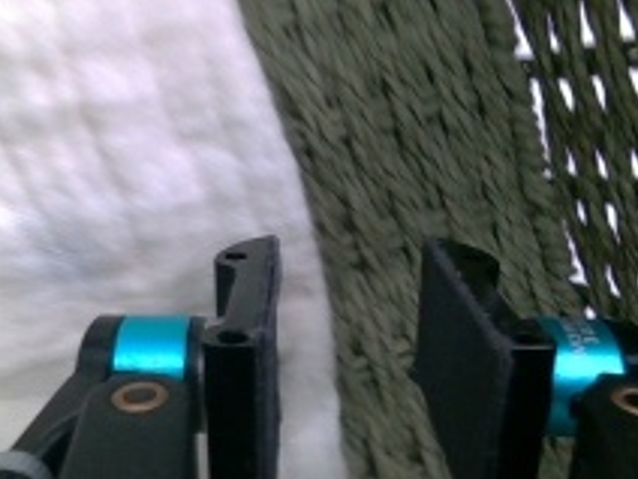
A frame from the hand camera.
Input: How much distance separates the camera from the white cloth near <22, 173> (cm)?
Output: Its depth is about 11.9 centimeters.
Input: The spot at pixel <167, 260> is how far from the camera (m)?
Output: It's roughly 0.127 meters from the lens.
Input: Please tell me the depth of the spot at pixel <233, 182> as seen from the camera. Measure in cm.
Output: Its depth is about 12.9 centimeters.
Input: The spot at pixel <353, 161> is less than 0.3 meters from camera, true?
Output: yes
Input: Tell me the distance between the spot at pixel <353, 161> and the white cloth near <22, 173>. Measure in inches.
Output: ~2.5 inches
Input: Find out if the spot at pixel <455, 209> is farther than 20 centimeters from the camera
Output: no
